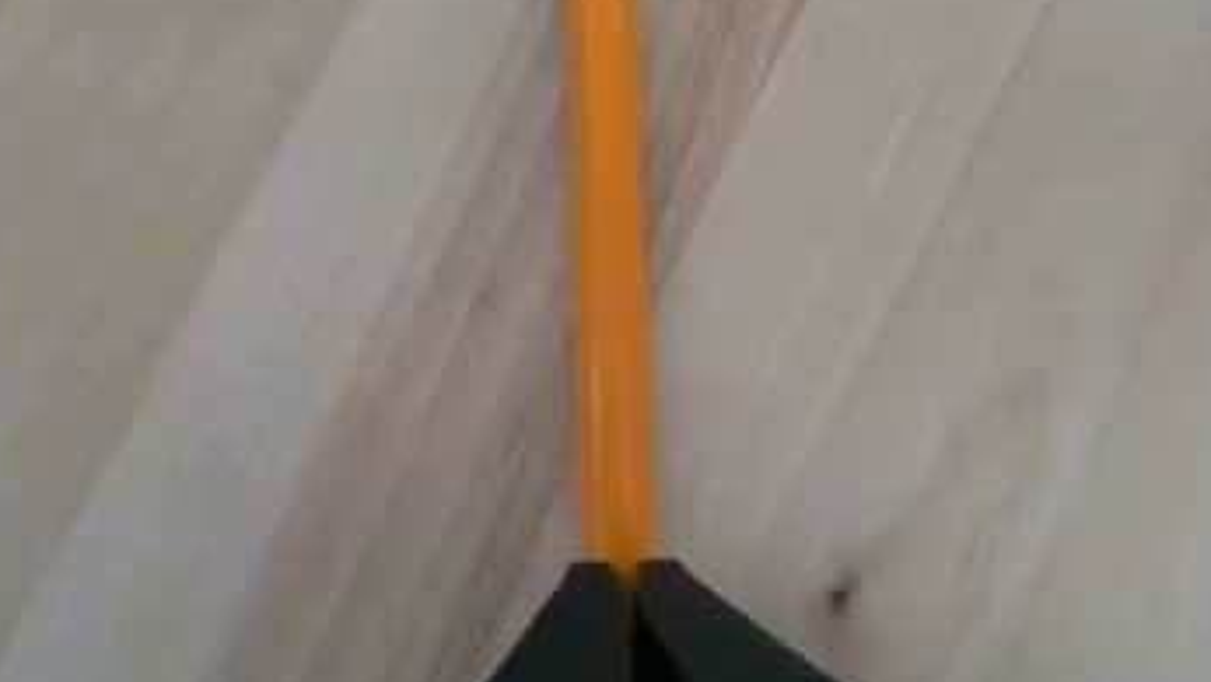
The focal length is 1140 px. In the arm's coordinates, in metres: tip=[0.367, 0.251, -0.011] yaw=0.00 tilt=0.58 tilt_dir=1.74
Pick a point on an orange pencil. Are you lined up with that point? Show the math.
Orange pencil: at (600, 491)
Going straight down, the gripper lands at: (629, 635)
Error right in the image ~ -0.002 m
Error up in the image ~ 0.012 m
Image right, in the arm's axes = (cos(yaw), sin(yaw)) = (cos(0.00), sin(0.00)) = (1.000, 0.000)
Image up, in the arm's axes = (-sin(yaw), cos(yaw)) = (0.000, 1.000)
Move = error right * image right + error up * image up = -0.002 * (1.000, 0.000) + 0.012 * (0.000, 1.000) = (-0.002, 0.012) m
Target = tip + move = (0.367, 0.251) + (-0.002, 0.012) = (0.365, 0.263) m
Distance to move = sqrt((-0.002)**2 + 0.012**2) = 0.012 m
Lined up (within 0.02 m)? 0.012 < 0.02, so yes
